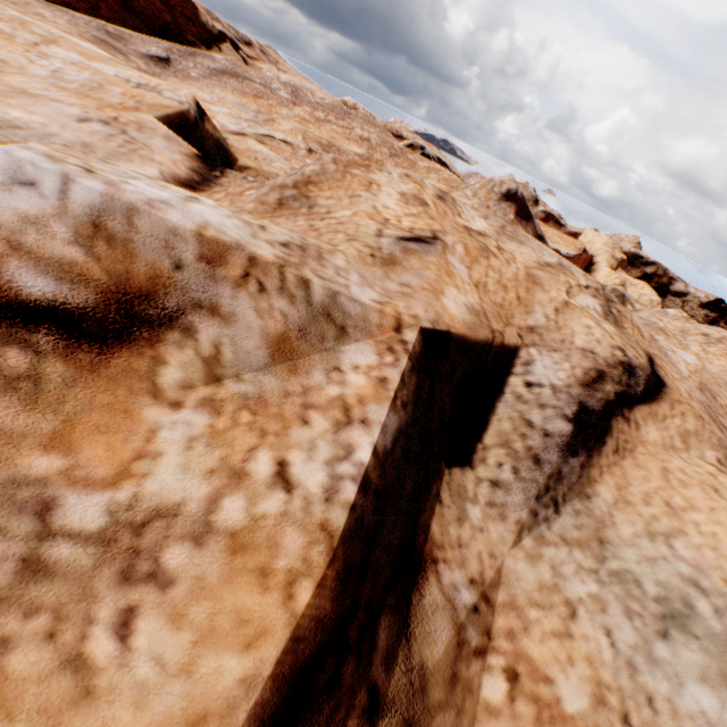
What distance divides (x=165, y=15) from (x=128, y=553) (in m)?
39.0

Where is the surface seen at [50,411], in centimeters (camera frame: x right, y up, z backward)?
(-213, -33, -247)

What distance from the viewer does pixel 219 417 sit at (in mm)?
2883

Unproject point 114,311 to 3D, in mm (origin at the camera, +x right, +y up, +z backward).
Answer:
(-2010, 417, -2930)

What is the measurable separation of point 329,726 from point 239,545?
1130 millimetres

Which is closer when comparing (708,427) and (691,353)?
(708,427)

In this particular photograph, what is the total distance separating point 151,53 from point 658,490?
74.8 feet

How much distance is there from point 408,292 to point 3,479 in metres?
3.90

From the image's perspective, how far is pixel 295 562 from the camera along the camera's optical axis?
224cm

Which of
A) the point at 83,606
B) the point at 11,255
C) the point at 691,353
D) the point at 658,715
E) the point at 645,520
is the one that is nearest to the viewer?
the point at 83,606

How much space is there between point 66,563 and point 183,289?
2134 mm

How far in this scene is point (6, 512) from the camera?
215cm

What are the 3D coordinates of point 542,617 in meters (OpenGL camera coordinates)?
(1.86, -2.64, -3.78)

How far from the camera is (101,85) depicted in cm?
787

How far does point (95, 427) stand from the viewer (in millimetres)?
2564

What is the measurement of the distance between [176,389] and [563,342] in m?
5.50

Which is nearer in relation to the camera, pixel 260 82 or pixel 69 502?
pixel 69 502

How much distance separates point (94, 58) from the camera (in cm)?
937

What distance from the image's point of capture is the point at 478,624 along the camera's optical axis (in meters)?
3.43

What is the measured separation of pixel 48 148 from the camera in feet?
11.4

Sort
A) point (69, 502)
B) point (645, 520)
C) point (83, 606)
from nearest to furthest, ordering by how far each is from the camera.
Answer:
point (83, 606)
point (69, 502)
point (645, 520)

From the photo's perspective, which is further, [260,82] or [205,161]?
[260,82]

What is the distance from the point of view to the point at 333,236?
5.14m
